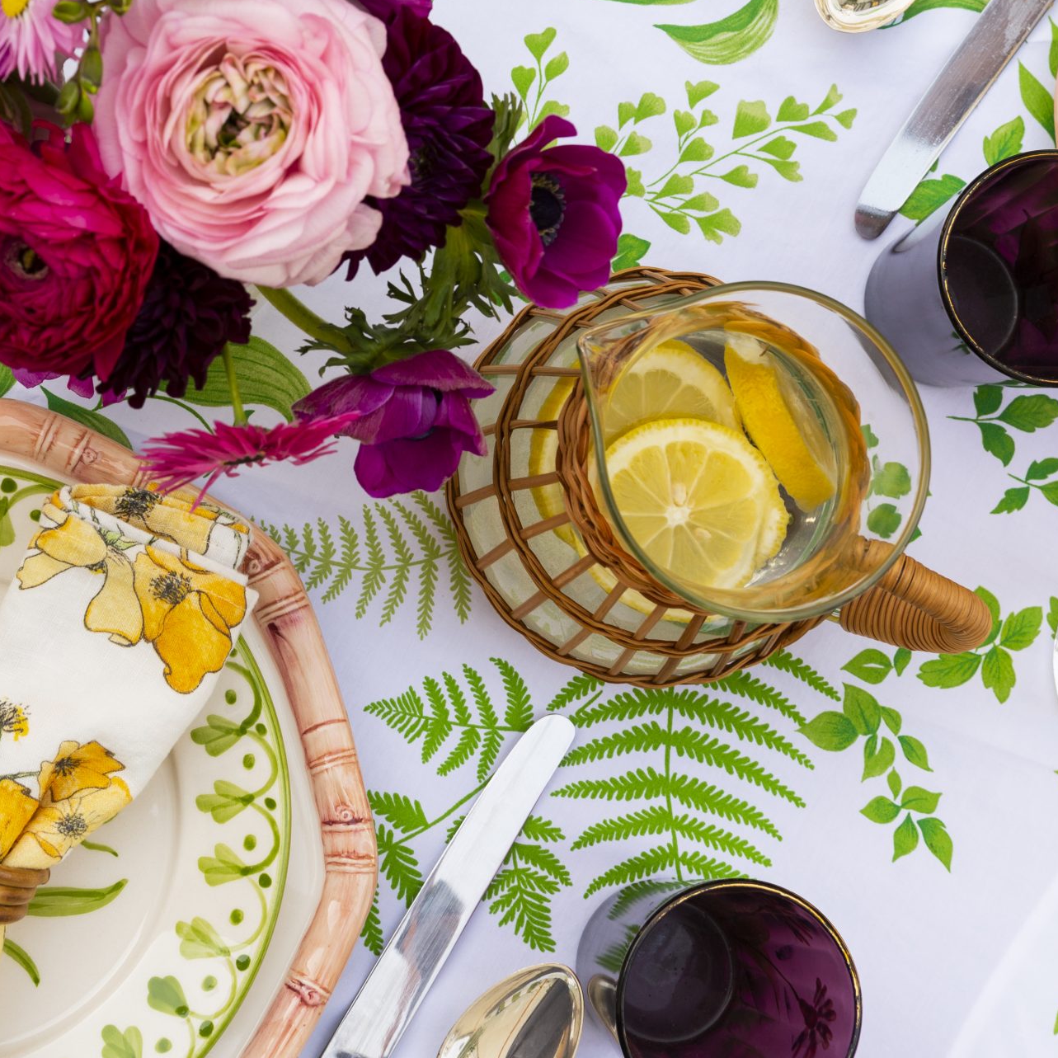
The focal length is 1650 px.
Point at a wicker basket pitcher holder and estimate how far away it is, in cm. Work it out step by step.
Pixel: (585, 554)
Endpoints: (483, 436), (952, 651)
Span in pixels = √((952 - 483)² + (651 - 436)²) = 516 px
True span ≈ 14.9 cm
Depth = focal length · true span / span in pixels = 1650 · 14.9 / 516 = 47.6 cm
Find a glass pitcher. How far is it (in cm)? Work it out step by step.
Pixel: (760, 463)
Endpoints: (579, 341), (988, 624)
Span in pixels = √((988 - 579)² + (624 - 341)²) = 497 px
True span ≈ 13.8 cm
Depth = focal length · true span / span in pixels = 1650 · 13.8 / 497 = 45.8 cm
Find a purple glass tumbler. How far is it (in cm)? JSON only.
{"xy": [1026, 276], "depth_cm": 51.4}
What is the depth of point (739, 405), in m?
0.468
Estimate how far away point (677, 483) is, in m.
0.459
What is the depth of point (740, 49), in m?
0.550
